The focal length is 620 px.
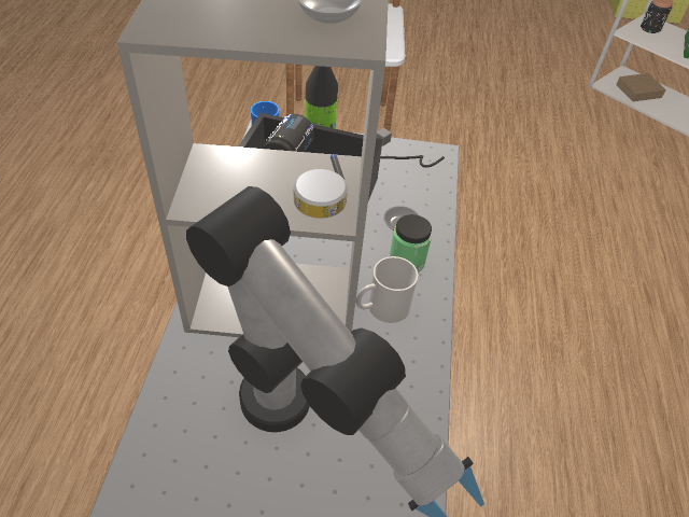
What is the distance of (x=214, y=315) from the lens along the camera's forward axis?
3.927ft

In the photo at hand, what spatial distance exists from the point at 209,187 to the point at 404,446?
1.659 ft

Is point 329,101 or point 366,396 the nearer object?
point 366,396

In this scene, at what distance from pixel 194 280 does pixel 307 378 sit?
0.467m

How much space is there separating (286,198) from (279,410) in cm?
36.1

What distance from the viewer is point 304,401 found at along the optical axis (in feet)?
3.490

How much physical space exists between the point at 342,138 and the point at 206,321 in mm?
538

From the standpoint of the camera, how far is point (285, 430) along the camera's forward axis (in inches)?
41.63

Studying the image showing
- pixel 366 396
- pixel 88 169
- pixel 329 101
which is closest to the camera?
pixel 366 396

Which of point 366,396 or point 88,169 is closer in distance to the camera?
point 366,396

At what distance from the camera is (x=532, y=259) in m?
2.227

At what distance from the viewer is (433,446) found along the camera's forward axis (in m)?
0.819

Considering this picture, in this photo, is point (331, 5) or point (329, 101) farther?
point (329, 101)

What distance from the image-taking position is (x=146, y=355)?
1861 mm

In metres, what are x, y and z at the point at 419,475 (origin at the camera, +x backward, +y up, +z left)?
(-0.815, -0.283, -0.097)

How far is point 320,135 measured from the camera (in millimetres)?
1441

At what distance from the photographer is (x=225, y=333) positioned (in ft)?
3.851

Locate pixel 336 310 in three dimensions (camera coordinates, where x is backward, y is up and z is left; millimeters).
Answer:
(-1223, -103, 16)

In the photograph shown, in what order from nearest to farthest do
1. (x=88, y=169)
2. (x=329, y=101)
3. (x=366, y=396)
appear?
(x=366, y=396), (x=329, y=101), (x=88, y=169)

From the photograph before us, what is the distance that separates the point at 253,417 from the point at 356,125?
1858mm

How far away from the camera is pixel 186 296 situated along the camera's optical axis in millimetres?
1123

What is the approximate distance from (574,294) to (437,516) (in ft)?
4.762

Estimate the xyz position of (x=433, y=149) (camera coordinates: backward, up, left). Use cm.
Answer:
(-159.5, 27.9, -22.5)
